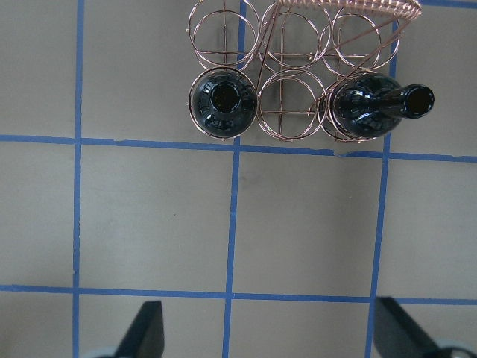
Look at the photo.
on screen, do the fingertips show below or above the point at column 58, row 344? above
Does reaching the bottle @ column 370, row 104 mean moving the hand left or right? right
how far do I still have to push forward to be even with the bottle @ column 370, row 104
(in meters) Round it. 0.21
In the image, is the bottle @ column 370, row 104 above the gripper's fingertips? yes
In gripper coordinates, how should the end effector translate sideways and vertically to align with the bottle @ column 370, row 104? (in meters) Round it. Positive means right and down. 0.12, -0.12
